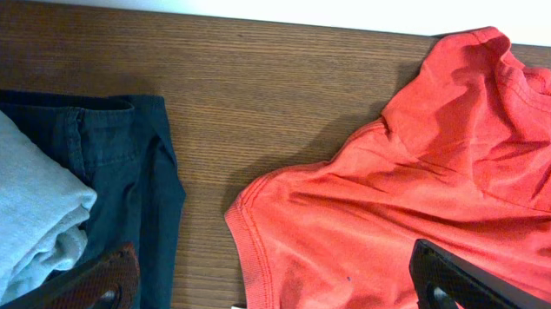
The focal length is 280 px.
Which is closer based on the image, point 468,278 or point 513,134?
point 468,278

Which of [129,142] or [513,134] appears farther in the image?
[513,134]

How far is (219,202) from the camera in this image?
237 mm

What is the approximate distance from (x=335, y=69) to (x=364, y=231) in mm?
144

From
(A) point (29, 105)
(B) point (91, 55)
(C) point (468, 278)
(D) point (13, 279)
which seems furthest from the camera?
(B) point (91, 55)

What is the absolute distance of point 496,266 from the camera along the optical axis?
0.241 metres

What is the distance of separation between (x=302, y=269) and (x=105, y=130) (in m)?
0.180

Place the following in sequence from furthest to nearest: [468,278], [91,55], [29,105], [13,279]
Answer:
1. [91,55]
2. [29,105]
3. [13,279]
4. [468,278]

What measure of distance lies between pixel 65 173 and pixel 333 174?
0.626ft

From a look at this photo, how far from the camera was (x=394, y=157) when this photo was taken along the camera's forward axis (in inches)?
9.64

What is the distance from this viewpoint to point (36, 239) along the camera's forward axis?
15.2cm

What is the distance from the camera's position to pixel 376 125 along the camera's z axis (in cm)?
24.4

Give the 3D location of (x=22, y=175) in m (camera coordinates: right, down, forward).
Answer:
(-0.141, 0.012, 0.156)

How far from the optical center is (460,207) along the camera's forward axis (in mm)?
244

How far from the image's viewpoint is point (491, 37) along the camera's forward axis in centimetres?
25.5

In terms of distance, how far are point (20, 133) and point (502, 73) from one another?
0.376m

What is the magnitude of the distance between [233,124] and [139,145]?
76mm

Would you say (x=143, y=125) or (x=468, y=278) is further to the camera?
(x=143, y=125)

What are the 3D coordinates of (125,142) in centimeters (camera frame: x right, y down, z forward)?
(-10.6, -0.8, 19.9)

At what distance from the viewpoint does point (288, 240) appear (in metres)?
0.232

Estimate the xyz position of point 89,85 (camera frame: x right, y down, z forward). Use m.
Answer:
(-0.159, -0.059, 0.239)

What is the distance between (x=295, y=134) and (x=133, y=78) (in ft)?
0.486

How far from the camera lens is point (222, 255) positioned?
0.233 meters
